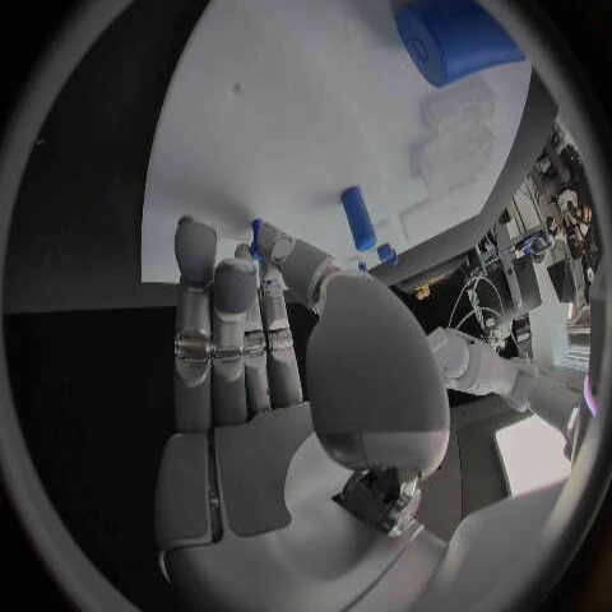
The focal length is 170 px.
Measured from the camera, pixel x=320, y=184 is 0.121 m away.
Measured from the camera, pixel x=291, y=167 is 0.102 m away.
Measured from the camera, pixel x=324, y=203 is 0.142 m away.
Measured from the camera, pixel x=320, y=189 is 0.126 m away.
